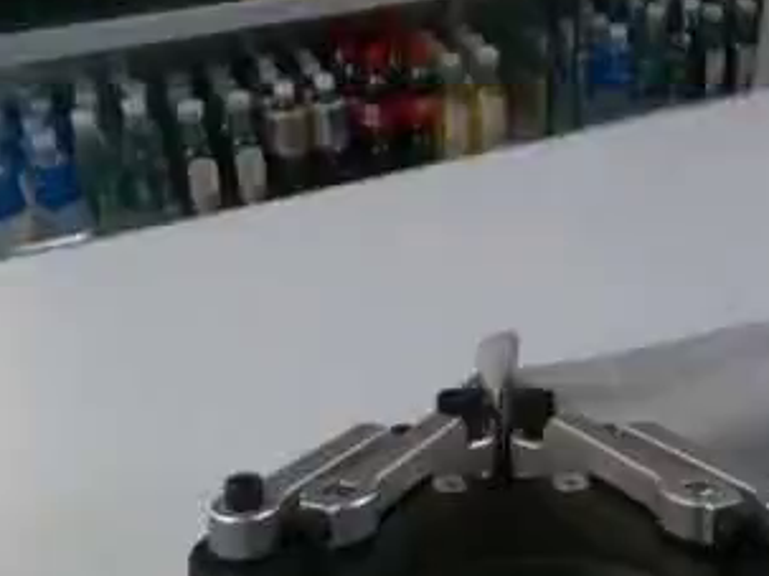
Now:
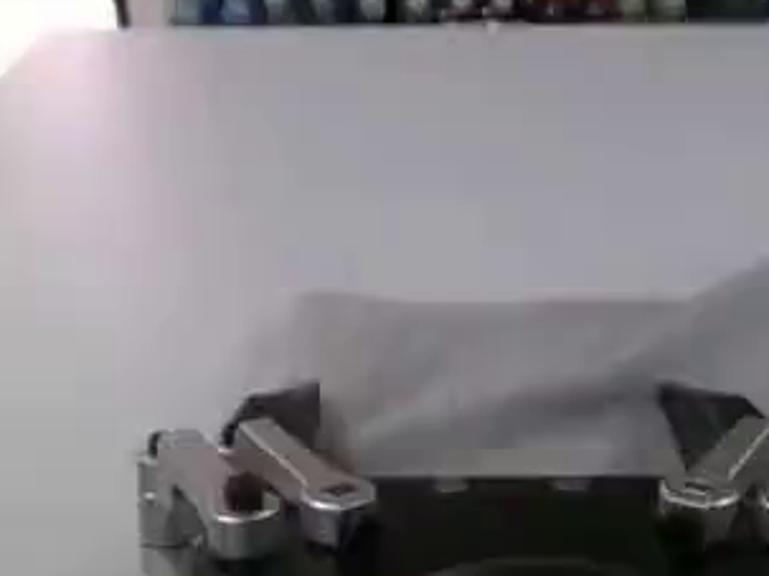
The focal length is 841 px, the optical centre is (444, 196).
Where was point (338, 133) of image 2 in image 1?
[271, 371]
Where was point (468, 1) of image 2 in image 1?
[289, 87]
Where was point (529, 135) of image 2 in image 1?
[468, 326]
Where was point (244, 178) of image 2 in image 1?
[192, 468]
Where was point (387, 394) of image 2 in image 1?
out of view
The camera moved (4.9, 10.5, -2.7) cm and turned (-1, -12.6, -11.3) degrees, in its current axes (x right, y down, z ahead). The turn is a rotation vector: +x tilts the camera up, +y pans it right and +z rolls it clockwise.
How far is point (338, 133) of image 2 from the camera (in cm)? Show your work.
In image 1: (271, 371)
Lens distortion: small
With the camera's turn undone = (271, 371) rotated by (1, 12.6, 11.3) degrees = (429, 333)
Disparity in y = 333 − 133 = 200 px
Pixels from centre = 333 − 196 = 137 px
Depth = (focal length × move down − pixels from centre × move ahead) / disparity = (841 × 10.5 − 137 × (-2.7)) / 200 = (8830.5 − (-369.9)) / 200 = 9200.4 / 200 = 46.0 cm
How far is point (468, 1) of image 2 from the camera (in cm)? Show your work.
In image 1: (289, 87)
Lens distortion: small
With the camera's turn undone = (289, 87) rotated by (1, 12.6, 11.3) degrees = (500, 64)
Disparity in y = 64 − 1 = 63 px
Pixels from centre = 64 − 196 = -132 px
Depth = (focal length × move down − pixels from centre × move ahead) / disparity = (841 × 10.5 − (-132) × (-2.7)) / 63 = (8830.5 − 356.4) / 63 = 8474.1 / 63 = 134.5 cm
